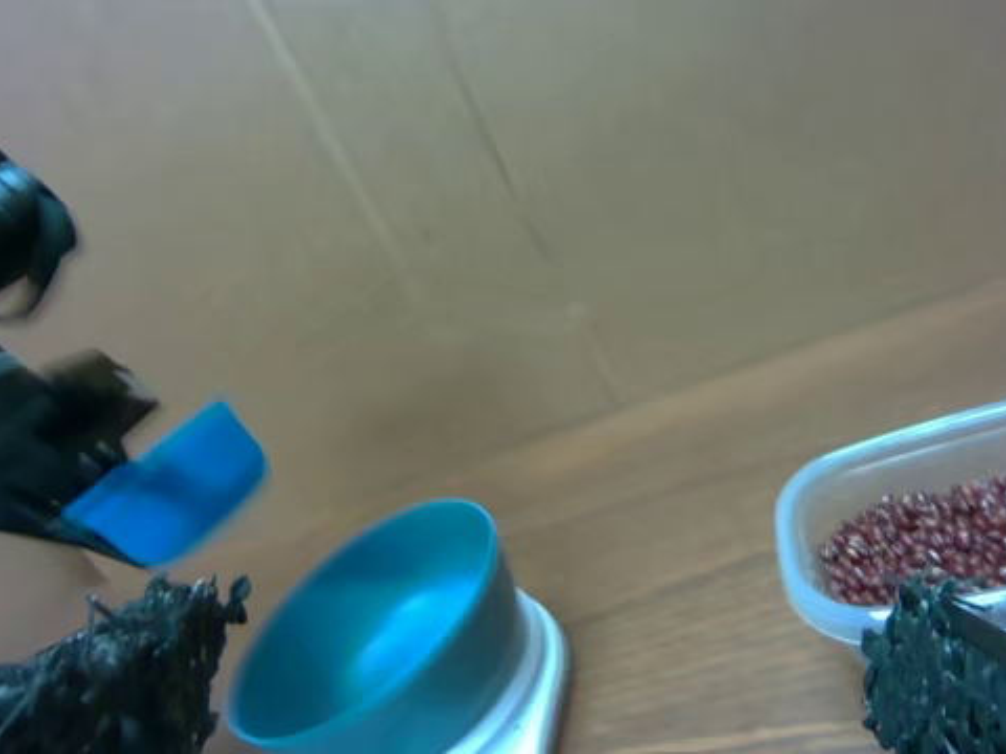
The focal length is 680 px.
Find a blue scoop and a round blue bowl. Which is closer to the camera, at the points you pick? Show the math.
Blue scoop: pixel (166, 499), depth ~ 32.4 cm
Round blue bowl: pixel (376, 671), depth ~ 42.8 cm
Depths: 32.4 < 42.8
Closer to the camera: blue scoop
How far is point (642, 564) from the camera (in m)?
0.461
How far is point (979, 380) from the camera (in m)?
0.462
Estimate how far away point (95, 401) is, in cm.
34.3
